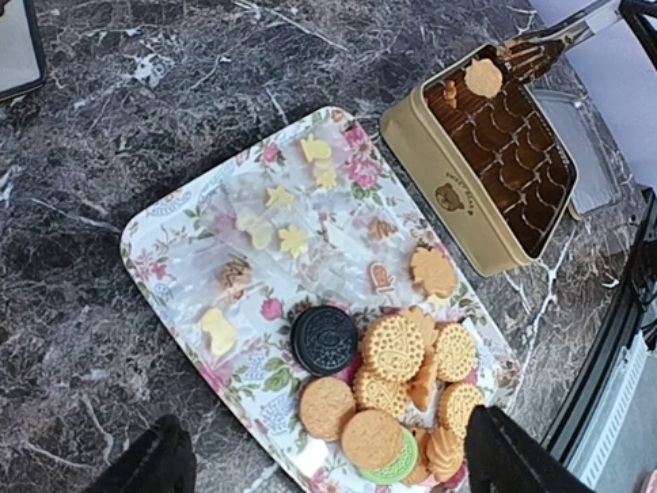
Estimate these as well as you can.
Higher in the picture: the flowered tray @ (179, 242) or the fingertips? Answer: the flowered tray @ (179, 242)
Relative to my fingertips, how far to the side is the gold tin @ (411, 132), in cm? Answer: 7.1 cm to the right
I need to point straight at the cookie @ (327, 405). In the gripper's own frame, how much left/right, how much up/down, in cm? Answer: 0.1 cm to the right, then 15.2 cm down
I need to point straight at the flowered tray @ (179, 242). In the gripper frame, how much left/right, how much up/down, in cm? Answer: 9.0 cm to the left, then 5.4 cm down
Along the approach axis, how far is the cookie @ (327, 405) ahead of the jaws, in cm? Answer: 13.5 cm
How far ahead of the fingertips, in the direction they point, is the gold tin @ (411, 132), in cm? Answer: 30.3 cm
